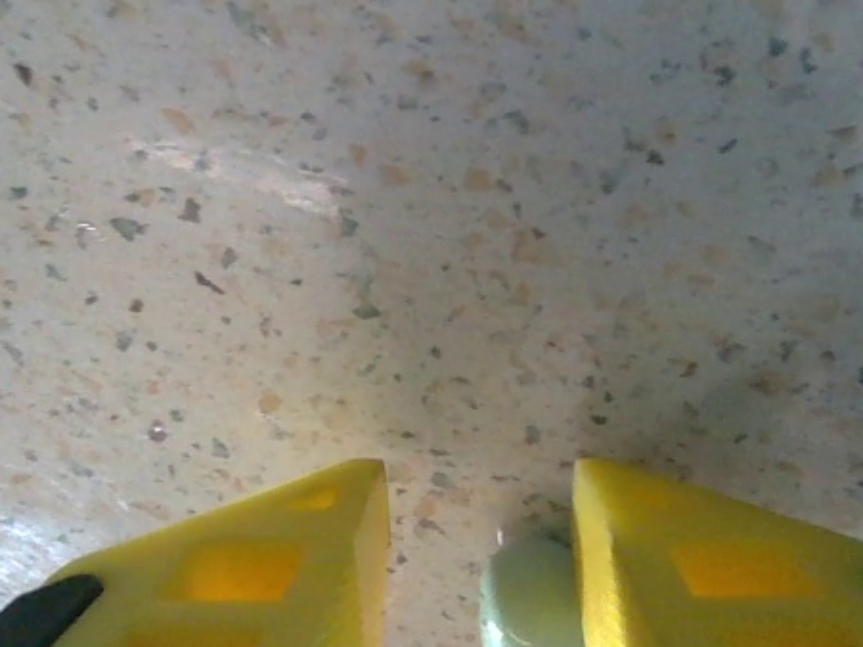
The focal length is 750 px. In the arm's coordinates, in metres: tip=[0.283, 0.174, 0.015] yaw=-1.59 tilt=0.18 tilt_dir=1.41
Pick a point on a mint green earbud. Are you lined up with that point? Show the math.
Mint green earbud: at (525, 603)
Where the gripper would land: (486, 463)
Gap right in the picture ≈ 0.007 m
Gap up in the picture ≈ -0.011 m
Picture right, in the arm's axes = (cos(yaw), sin(yaw)) = (cos(-1.59), sin(-1.59)) = (-0.019, -1.000)
Picture up, in the arm's axes = (-sin(yaw), cos(yaw)) = (1.000, -0.019)
Move = gap right × picture right + gap up × picture up = 0.007 × (-0.019, -1.000) + (-0.011) × (1.000, -0.019) = (-0.011, -0.007) m
New position = tip + move = (0.283, 0.174) + (-0.011, -0.007) = (0.272, 0.167) m
Length of the move = √((-0.011)² + (-0.007)²) = 0.013 m
Lined up (within 0.02 m)? 0.013 < 0.02, so yes
